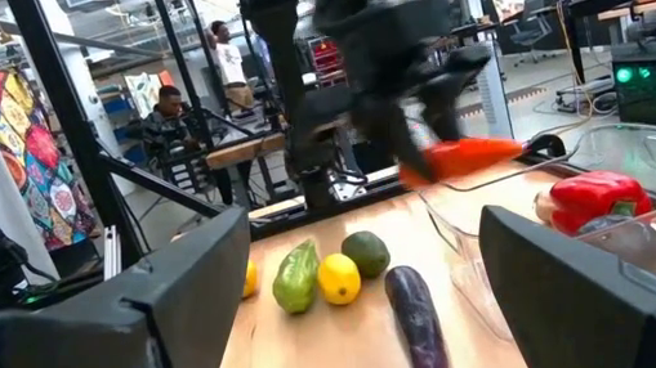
How big is the sideways gap from the hand to the red pepper at (x=597, y=193), and which way (cm)? Count left as positive.
-26.3
How far forward along the tool axis does the red pepper at (x=597, y=193) sit relative to the gripper's fingertips (cm)?
28.2
